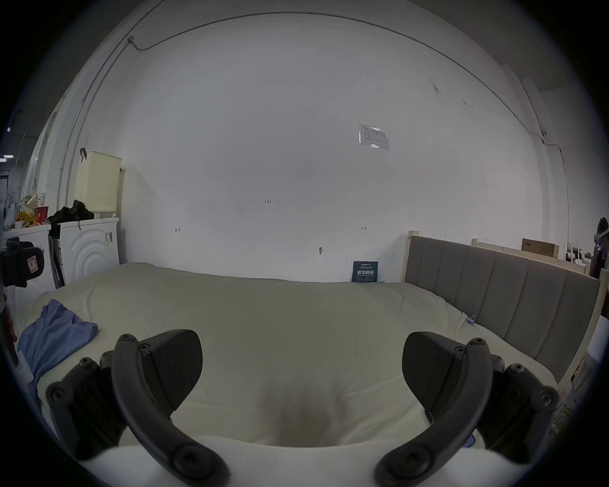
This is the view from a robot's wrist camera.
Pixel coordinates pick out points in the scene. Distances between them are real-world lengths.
(1) Determine the distance from point (241, 152) to point (173, 109).
Solution: 82 cm.
(2) Measure the straight-line distance from point (189, 117) to point (383, 163).
Solution: 145 cm.
(3) Looking at this photo, what's the depth of point (386, 128)?
Solution: 102 cm.
(4) How far off is point (386, 128) from point (216, 159)?
Solution: 118 cm.
(5) So how far away from us is point (383, 163) in this picture?
Solution: 106 cm.
(6) What's the depth to point (241, 152)?
Solution: 100 cm.
